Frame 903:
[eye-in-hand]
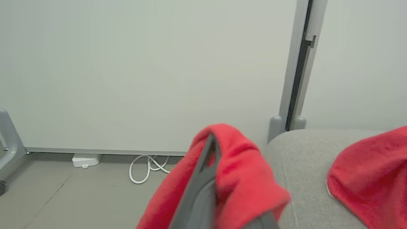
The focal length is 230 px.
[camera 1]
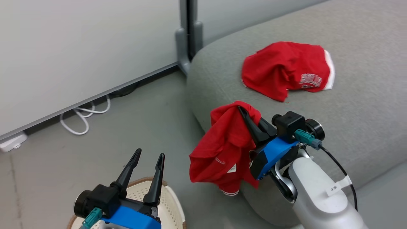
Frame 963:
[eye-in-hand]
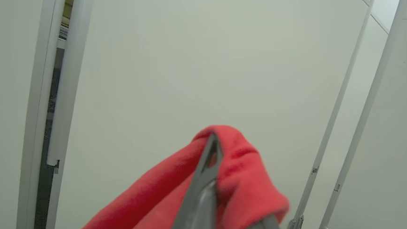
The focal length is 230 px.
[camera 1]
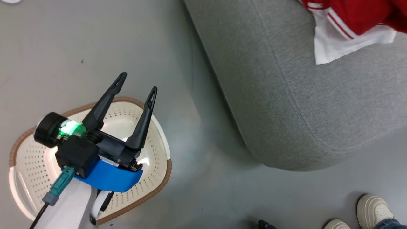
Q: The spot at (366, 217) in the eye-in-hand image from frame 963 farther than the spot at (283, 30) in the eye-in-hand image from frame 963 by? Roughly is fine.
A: 13 cm
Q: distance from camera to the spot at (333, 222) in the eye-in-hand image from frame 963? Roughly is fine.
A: 91 cm
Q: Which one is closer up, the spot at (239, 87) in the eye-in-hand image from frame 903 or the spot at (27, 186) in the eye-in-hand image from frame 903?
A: the spot at (239, 87) in the eye-in-hand image from frame 903
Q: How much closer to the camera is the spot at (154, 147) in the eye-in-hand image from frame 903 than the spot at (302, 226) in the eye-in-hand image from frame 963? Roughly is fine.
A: 15 cm
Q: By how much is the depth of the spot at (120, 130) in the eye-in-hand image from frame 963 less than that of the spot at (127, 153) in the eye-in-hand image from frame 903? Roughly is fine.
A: 33 cm
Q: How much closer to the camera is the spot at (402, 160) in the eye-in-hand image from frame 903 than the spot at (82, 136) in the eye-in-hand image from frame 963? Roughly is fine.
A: 30 cm
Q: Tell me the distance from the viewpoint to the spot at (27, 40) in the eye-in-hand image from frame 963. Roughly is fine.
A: 43 cm
